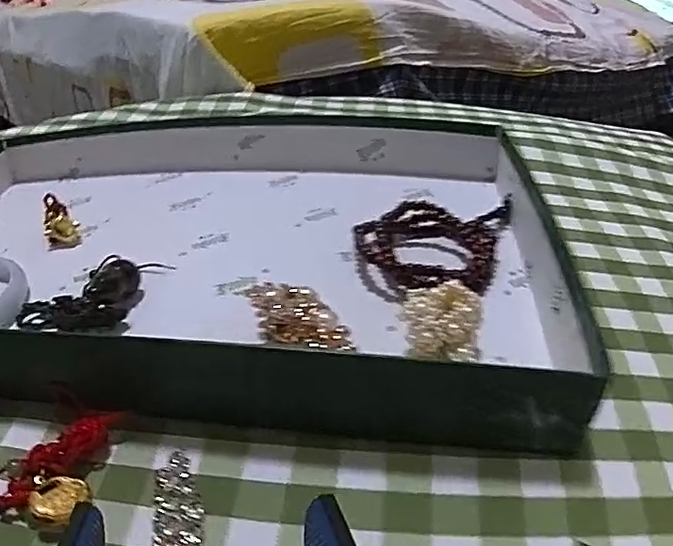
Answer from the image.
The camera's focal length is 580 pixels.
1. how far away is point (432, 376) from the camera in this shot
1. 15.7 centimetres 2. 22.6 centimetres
1
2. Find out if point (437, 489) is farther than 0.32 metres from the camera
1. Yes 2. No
2
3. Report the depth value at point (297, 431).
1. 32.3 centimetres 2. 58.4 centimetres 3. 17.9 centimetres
3
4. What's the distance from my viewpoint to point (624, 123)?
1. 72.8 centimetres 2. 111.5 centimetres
2
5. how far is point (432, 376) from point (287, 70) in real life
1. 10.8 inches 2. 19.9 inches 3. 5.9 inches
2
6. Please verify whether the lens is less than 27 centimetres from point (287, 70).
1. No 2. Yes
1
